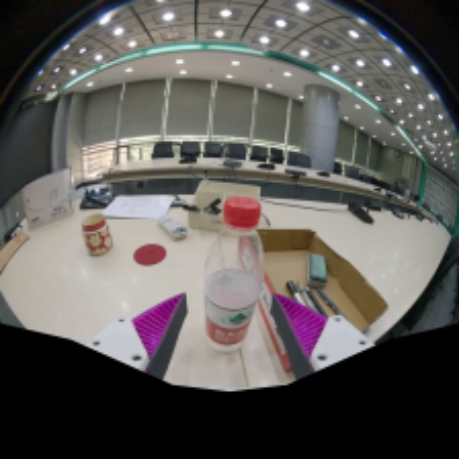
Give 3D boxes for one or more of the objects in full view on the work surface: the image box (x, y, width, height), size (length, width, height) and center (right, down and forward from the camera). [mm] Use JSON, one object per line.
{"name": "plastic bottle", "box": [205, 197, 59, 155], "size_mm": [56, 37, 225], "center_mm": [1, 84, 188]}

